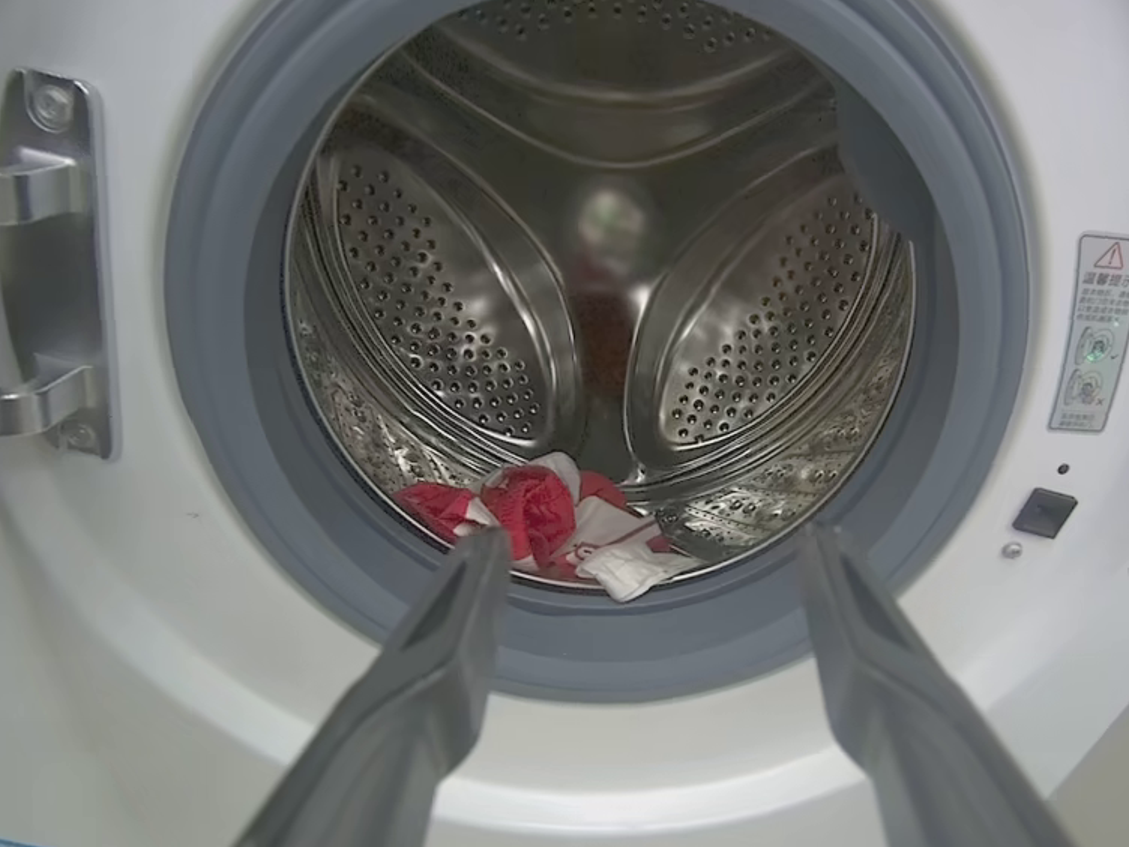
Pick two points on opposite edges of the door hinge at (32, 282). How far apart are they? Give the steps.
Real size ≈ 12.5 cm
Edge pixels: (23, 69), (39, 432)
Apparent size = sqrt((39 - 23)^2 + (432 - 69)^2) = 363 px
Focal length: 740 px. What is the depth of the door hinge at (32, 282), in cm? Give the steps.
Depth = focal length * real size / apparent size = 740 * 12.5 / 363 = 25.5 cm
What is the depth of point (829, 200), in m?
0.65
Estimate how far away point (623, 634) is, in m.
0.40
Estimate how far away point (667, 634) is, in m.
0.40
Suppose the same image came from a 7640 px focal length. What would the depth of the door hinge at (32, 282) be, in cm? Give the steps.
Depth = focal length * real size / apparent size = 7640 * 12.5 / 363 = 263.1 cm
